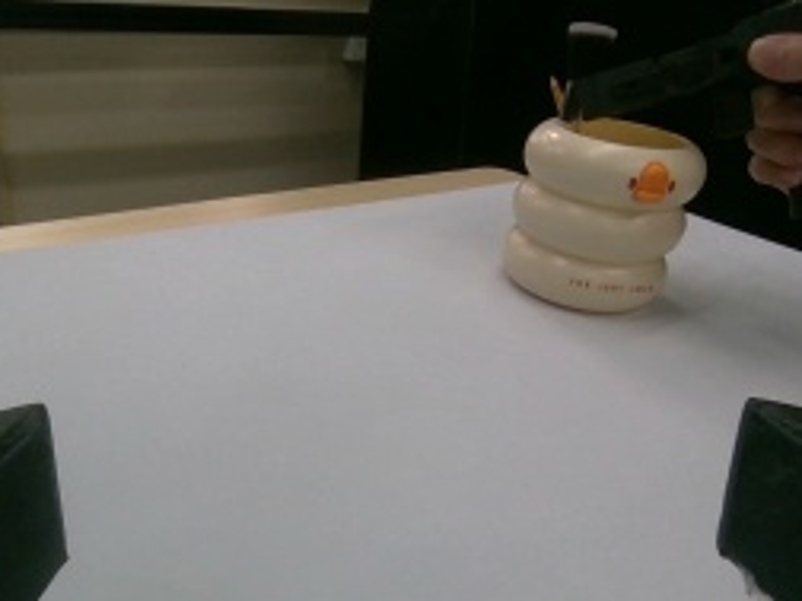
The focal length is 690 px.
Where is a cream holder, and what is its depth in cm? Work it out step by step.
Position in the image: (606, 192)
Edge pixels: (518, 196), (683, 233)
Apparent size = √((683 − 518)² + (233 − 196)²) = 169 px
True size ≈ 9.5 cm
Depth = focal length × true size / apparent size = 690 × 9.5 / 169 = 38.8 cm
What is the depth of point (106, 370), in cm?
31.9
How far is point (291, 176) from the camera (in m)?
1.839
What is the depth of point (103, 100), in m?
1.474
